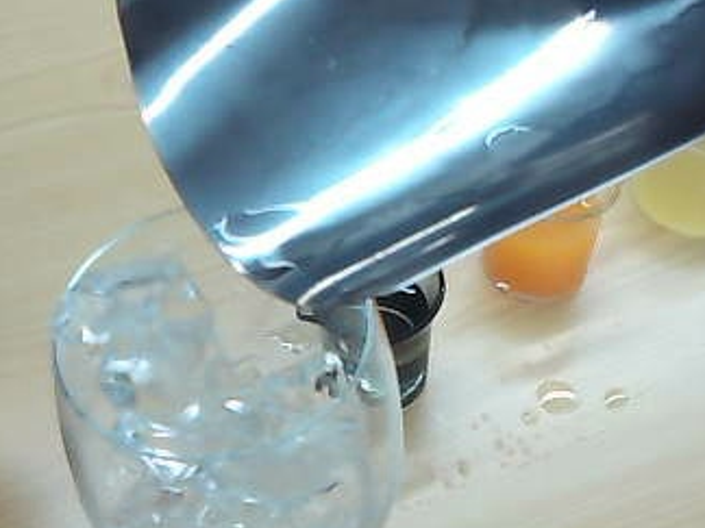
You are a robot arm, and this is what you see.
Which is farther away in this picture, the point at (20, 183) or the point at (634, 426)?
point at (20, 183)
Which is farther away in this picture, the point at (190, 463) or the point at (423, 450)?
point at (423, 450)
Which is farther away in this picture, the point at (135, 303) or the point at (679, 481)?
point at (679, 481)
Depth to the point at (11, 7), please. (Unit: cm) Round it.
60
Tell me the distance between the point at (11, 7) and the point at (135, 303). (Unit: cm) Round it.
44
